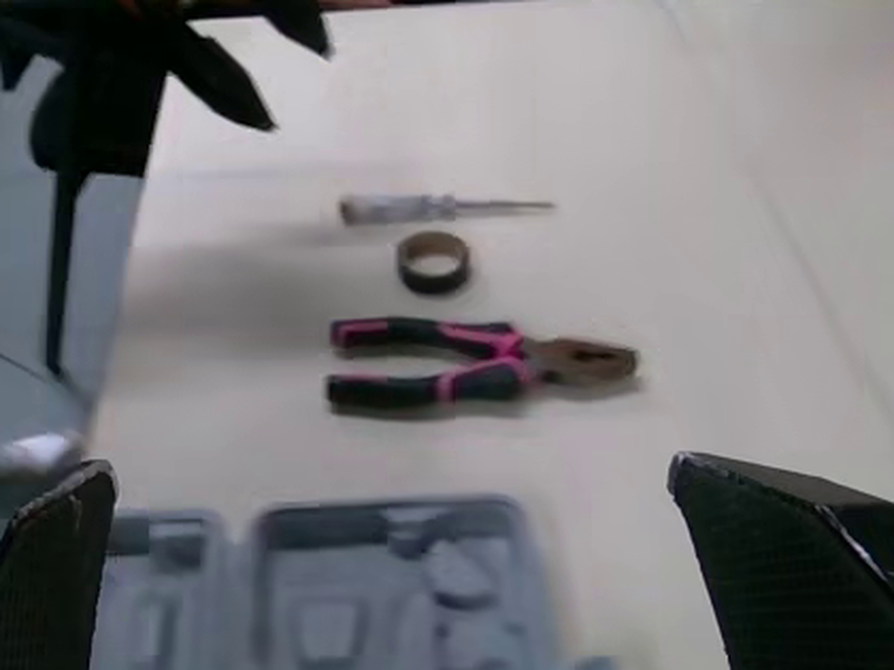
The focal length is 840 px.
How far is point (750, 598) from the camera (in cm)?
8.7
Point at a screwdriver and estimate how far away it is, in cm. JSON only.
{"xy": [358, 209], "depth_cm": 50.2}
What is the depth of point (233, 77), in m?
0.411
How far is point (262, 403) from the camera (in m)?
0.423
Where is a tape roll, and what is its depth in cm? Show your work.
Pixel: (426, 247)
Edge pixels: (396, 263), (469, 263)
Span in the image = 469 - 396 = 73 px
Real span ≈ 4.0 cm
Depth = focal length × real span / span in the image = 840 × 4.0 / 73 = 46.0 cm
